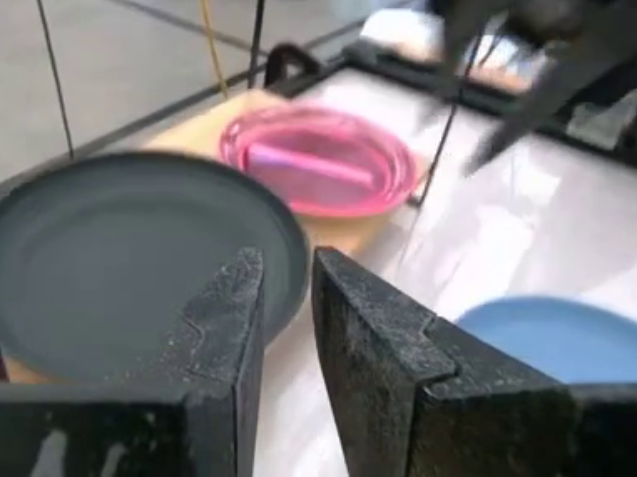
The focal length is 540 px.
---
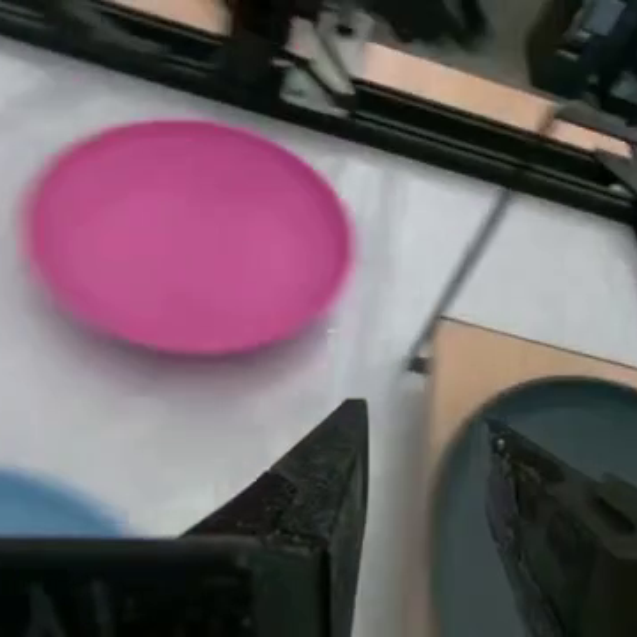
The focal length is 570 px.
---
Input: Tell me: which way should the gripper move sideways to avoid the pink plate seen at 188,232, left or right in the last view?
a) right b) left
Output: a) right
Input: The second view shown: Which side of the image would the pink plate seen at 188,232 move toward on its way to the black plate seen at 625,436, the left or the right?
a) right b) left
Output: a) right
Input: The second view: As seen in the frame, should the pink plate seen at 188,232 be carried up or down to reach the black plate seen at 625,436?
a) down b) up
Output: a) down
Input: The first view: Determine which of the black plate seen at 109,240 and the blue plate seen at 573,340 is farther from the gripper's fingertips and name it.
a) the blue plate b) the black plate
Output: a) the blue plate
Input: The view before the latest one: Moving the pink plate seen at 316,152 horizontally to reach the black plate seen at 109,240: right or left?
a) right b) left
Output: b) left
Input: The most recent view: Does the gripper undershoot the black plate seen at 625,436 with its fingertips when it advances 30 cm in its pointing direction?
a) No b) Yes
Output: a) No
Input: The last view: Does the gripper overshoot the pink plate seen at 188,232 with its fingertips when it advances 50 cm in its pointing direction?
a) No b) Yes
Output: b) Yes
